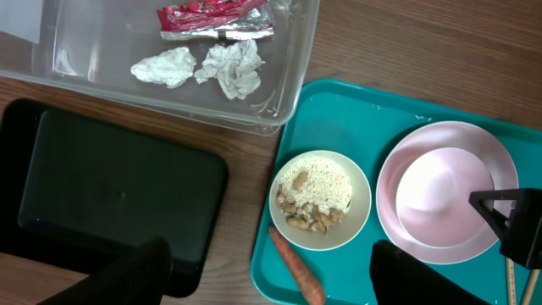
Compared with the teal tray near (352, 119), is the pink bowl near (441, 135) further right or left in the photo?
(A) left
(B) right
(B)
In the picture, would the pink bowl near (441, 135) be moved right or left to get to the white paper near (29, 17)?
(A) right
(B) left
(B)
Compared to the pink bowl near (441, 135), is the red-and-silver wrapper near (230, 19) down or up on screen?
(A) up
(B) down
(A)
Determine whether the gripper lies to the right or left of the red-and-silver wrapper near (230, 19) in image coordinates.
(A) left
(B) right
(B)
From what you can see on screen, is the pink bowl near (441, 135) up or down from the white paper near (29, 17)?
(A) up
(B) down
(B)
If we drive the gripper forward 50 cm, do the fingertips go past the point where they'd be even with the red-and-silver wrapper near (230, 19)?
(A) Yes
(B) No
(A)
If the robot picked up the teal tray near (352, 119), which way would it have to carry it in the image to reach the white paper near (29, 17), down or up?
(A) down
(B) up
(B)
